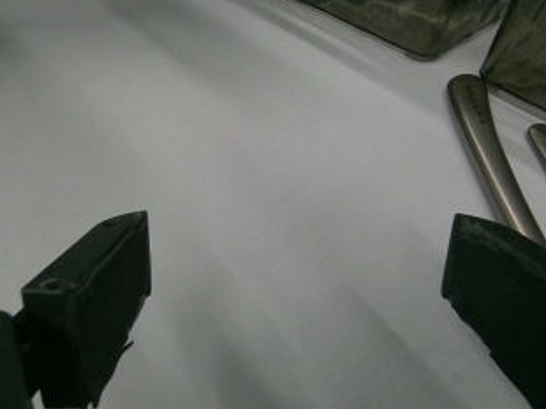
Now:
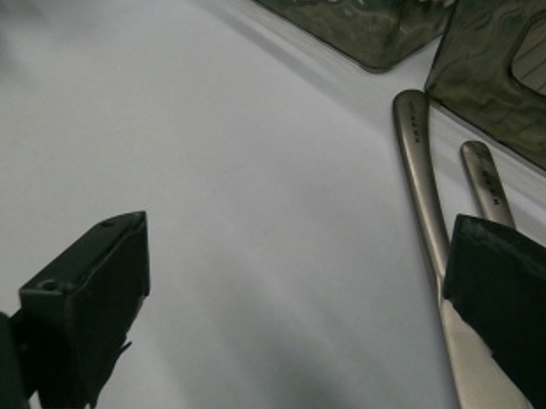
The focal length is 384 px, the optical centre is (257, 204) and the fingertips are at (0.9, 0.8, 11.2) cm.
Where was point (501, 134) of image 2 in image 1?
out of view
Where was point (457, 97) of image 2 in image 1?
[518, 80]
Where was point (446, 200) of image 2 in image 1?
[522, 180]
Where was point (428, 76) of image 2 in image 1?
[485, 60]
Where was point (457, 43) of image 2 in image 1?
[522, 21]
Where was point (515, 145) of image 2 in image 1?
out of view
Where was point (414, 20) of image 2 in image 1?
[465, 8]
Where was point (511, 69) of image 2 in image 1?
out of view
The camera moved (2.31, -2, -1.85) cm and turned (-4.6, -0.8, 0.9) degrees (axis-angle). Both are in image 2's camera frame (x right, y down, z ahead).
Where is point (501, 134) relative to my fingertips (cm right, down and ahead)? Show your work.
Match in image 1: out of view, so can't triangulate
Depth ≈ 17.1 cm
Right of the camera = (x − centre x) × depth / focal length = (501 − 257) × 17.1 / 384 = 10.9 cm
Down from the camera = (y − centre y) × depth / focal length = (134 − 204) × 17.1 / 384 = -3.1 cm
Offset = (right, down, depth) − fingertips = (10.9, -3.1, 17.1) − (0.9, 0.8, 11.2) = (10.0, -3.9, 5.9) cm
Is that point where the fingertips would close? no
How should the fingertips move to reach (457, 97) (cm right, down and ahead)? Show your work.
Match in image 1: (518, 80)
Lens distortion: small
With the camera's turn undone = (518, 80) rotated by (4.6, 0.8, -0.9) degrees = (532, 39)
Disparity in x = 532 − 457 = 75 px
Pixels from centre = 532 − 257 = 275 px
Depth = (focal length × move right − pixels from centre × move ahead) / disparity = (384 × 2.31 − 275 × (-1.85)) / 75 = (887.04 − (-508.75)) / 75 = 1395.79 / 75 = 18.6 cm
Right of the camera = (x − centre x) × depth / focal length = (457 − 257) × 18.6 / 384 = 9.7 cm
Down from the camera = (y − centre y) × depth / focal length = (97 − 204) × 18.6 / 384 = -5.2 cm
Offset = (right, down, depth) − fingertips = (9.7, -5.2, 18.6) − (0.9, 0.8, 11.2) = (8.8, -6.0, 7.4) cm
Is that point where the fingertips would close? no
